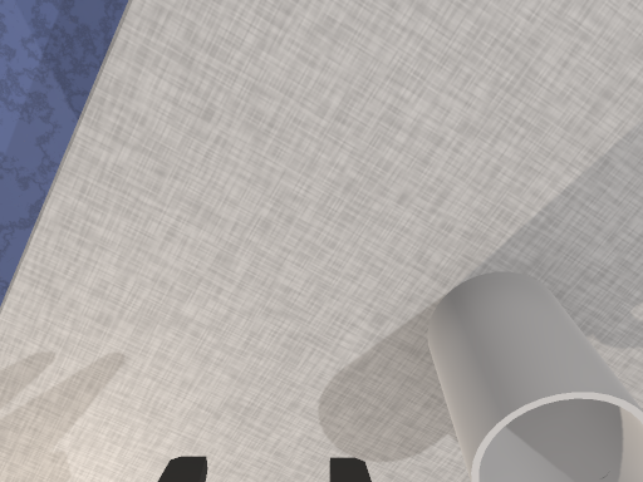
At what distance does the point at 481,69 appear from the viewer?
25.7cm

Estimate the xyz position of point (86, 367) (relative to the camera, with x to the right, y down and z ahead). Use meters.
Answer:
(-0.130, 0.070, 0.319)

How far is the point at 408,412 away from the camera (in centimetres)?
33.3

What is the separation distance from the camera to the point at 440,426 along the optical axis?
338mm

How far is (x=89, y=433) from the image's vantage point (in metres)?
0.338

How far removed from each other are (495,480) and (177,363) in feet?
0.568

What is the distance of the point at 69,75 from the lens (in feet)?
3.385

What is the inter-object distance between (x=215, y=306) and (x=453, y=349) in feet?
0.407

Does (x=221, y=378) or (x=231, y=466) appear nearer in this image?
(x=221, y=378)

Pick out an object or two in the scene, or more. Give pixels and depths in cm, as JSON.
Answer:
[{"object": "mug", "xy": [521, 368], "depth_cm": 22.7}]

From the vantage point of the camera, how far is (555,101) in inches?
10.35

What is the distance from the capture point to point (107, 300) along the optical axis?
30.3 centimetres

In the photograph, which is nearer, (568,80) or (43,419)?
(568,80)

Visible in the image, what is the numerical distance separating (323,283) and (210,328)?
66 mm

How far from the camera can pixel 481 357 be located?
0.809 feet

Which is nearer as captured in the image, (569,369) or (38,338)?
(569,369)

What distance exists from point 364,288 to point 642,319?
0.151m

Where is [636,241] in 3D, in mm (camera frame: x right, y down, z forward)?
(159, 0, 291)
